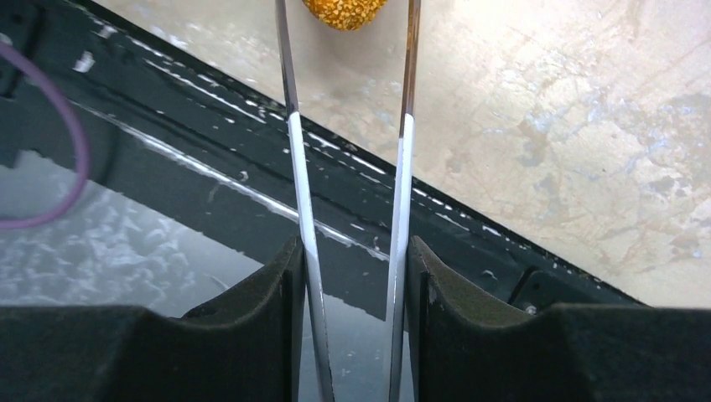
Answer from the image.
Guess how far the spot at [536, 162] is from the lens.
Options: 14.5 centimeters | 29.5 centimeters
29.5 centimeters
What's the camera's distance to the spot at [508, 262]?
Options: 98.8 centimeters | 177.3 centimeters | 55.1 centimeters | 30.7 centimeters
30.7 centimeters
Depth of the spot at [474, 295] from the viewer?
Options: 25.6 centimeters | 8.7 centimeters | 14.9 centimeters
8.7 centimeters
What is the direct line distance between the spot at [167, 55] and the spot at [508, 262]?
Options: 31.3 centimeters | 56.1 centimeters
31.3 centimeters
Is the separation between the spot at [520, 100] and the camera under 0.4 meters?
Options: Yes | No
Yes
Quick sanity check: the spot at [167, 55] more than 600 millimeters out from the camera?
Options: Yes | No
No
